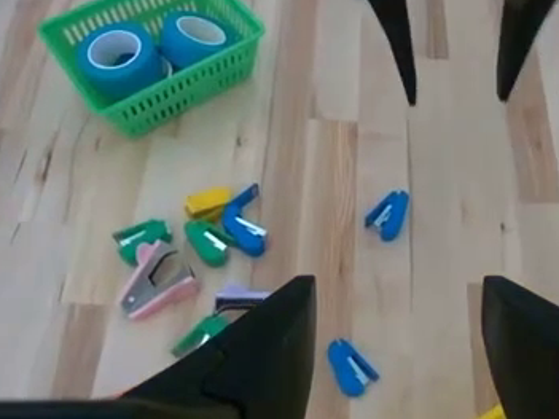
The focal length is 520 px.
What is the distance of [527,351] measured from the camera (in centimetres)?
7.9

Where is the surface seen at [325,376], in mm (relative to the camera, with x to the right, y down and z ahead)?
(33, 117, 360)

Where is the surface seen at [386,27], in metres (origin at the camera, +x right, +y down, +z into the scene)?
(0.055, -0.093, 0.258)

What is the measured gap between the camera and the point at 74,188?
0.442m

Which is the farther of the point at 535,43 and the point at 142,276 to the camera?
the point at 535,43

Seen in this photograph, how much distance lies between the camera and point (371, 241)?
40.3cm

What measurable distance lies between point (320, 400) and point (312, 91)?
0.268 metres

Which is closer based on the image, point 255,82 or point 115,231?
point 115,231

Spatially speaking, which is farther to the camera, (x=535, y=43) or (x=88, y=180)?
(x=535, y=43)

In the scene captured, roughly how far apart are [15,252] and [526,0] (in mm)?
390

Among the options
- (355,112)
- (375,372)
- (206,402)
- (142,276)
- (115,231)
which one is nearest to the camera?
(206,402)

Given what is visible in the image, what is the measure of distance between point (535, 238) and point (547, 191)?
47mm

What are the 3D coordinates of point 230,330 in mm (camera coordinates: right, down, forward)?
(-7, 18, 80)

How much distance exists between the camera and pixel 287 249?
40.5 cm

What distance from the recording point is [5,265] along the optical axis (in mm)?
415

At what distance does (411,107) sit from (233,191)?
0.583ft

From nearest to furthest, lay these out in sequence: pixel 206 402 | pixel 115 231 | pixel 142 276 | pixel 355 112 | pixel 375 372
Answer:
pixel 206 402
pixel 375 372
pixel 142 276
pixel 115 231
pixel 355 112

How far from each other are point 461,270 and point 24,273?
32.9 cm

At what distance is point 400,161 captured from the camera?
435 millimetres

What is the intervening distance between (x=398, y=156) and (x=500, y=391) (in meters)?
0.361

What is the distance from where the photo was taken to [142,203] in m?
0.432

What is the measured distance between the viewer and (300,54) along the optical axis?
1.622ft

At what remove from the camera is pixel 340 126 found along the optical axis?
0.455 meters
